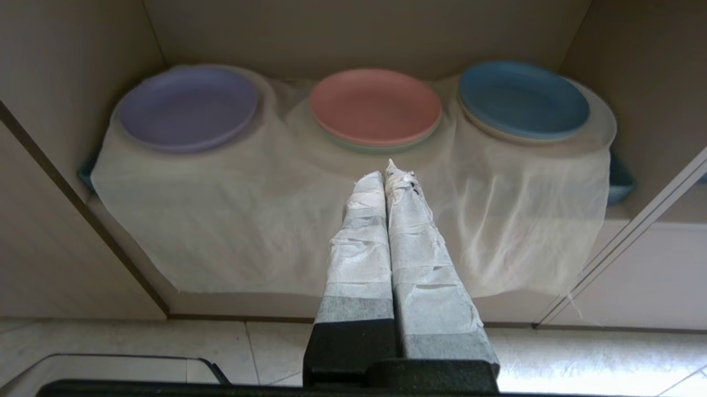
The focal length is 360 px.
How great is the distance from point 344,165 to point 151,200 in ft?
0.900

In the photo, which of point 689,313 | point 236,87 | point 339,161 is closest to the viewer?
point 339,161

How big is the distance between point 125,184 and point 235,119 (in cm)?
17.3

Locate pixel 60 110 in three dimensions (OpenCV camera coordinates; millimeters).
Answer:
(-382, -116, 454)

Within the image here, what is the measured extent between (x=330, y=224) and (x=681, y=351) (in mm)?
897

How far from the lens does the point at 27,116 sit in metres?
0.407

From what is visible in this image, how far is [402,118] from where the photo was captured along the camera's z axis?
0.537 metres

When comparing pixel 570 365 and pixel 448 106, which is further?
pixel 570 365

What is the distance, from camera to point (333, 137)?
49.2cm

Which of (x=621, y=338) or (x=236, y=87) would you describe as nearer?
(x=236, y=87)

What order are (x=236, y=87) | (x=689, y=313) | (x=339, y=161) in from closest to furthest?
(x=339, y=161), (x=236, y=87), (x=689, y=313)

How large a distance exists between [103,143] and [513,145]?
60.7cm

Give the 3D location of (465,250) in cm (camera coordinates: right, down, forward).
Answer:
(15.7, 7.1, 51.0)

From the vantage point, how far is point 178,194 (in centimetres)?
48.6

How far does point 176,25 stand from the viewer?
0.651 meters

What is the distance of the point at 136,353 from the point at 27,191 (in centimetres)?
45.9

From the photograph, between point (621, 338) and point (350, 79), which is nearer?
point (350, 79)

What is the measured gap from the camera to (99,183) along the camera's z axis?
0.474 m

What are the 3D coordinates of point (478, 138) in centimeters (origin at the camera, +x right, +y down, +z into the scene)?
(17.7, -9.0, 51.4)

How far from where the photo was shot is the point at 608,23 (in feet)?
1.877

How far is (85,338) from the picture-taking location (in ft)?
2.514

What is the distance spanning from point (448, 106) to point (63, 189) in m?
0.548

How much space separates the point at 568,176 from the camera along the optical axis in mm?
494
